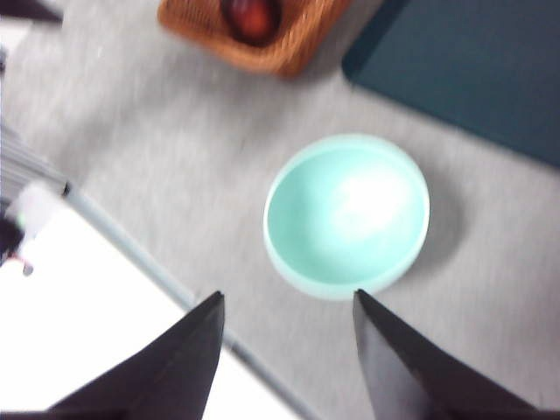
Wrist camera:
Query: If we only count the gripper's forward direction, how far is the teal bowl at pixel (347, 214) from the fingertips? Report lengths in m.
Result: Roughly 0.210 m.
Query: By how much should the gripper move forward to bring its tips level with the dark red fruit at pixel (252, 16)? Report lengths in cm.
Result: Looks like 32.9 cm.
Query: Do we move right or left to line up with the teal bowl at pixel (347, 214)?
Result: Confirmed: right.
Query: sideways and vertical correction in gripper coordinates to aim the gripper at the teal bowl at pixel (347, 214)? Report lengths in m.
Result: It's 0.052 m right and 0.055 m down in the gripper's frame.
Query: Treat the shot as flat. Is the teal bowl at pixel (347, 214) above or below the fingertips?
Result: In the shot, the teal bowl at pixel (347, 214) is above the fingertips.
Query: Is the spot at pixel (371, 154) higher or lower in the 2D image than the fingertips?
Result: In the 2D image, the spot at pixel (371, 154) appears higher than the fingertips.
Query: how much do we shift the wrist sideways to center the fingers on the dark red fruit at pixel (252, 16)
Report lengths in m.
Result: Approximately 0.034 m left.
